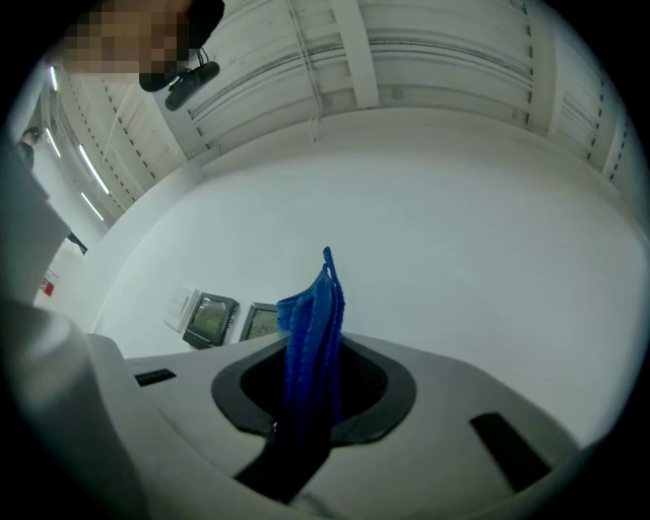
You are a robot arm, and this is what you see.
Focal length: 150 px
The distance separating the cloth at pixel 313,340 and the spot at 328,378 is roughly 3 cm.
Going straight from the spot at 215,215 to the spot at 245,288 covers 38 cm.
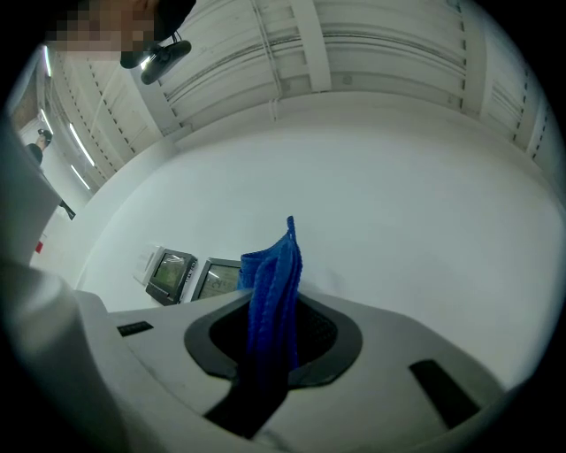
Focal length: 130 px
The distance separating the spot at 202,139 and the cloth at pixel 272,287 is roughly 150 cm.
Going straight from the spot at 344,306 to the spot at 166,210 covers 48 cm.
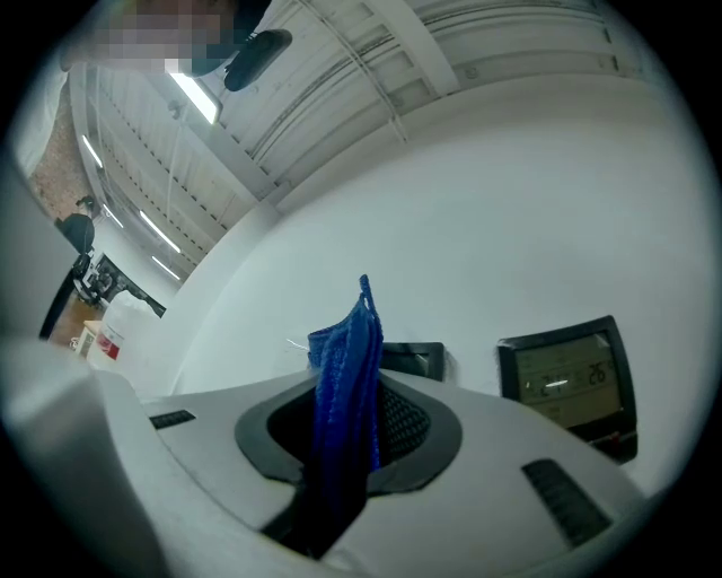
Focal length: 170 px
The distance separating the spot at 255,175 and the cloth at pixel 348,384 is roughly 196 cm.
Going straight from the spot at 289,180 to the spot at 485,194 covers 176 cm.
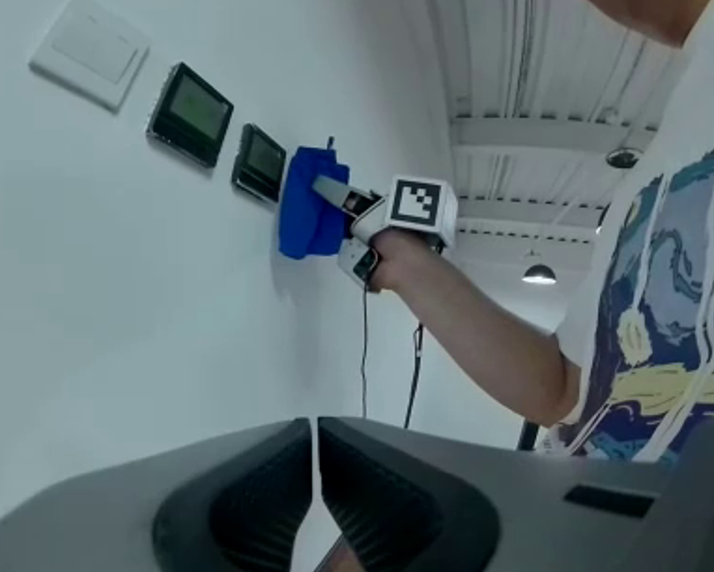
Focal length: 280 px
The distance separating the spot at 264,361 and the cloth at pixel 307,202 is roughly 24 cm.
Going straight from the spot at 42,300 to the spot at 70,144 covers 13 cm.
